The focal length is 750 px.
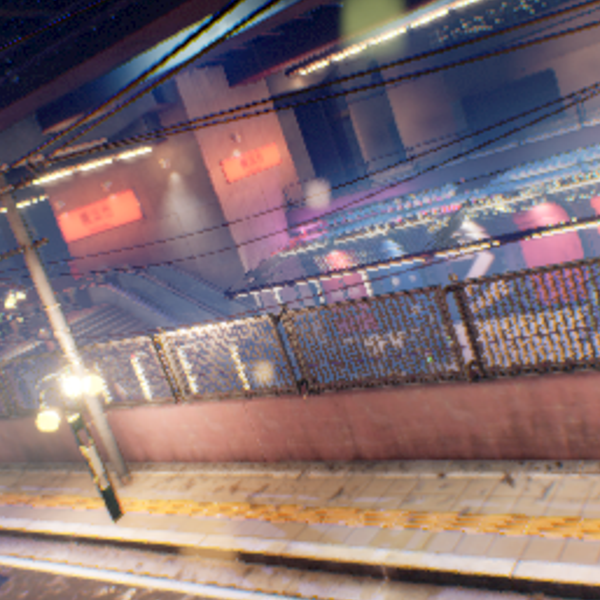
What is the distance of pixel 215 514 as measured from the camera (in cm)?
1000

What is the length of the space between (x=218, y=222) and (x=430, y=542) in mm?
29015

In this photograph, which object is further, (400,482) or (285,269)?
(285,269)

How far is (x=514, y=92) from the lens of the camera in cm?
5243

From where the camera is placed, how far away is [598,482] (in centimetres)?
776

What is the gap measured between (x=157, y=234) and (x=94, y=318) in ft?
21.1

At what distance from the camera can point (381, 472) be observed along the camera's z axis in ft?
31.4

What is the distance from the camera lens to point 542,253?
104ft

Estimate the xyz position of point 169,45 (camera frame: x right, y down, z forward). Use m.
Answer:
(-4.17, -8.09, 23.62)

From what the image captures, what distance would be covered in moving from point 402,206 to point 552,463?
18.9 m

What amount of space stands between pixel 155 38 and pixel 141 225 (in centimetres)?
2083

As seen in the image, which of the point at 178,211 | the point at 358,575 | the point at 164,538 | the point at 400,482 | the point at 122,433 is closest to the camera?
the point at 358,575

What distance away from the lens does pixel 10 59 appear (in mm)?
19833

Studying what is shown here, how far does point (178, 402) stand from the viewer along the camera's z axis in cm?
1203

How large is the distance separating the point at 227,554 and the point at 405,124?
50.0 metres

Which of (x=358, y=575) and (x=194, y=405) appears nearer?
(x=358, y=575)

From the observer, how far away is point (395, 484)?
9.16 meters

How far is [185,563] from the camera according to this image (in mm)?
9429

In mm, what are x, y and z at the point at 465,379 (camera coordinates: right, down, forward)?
(1890, 907, 8587)

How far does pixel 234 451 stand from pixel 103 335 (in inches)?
902

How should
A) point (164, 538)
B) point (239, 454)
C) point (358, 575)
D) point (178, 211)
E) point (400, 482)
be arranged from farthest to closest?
point (178, 211), point (239, 454), point (164, 538), point (400, 482), point (358, 575)

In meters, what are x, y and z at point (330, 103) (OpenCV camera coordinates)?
(1.82, -11.98, 45.61)

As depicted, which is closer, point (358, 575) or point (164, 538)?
point (358, 575)
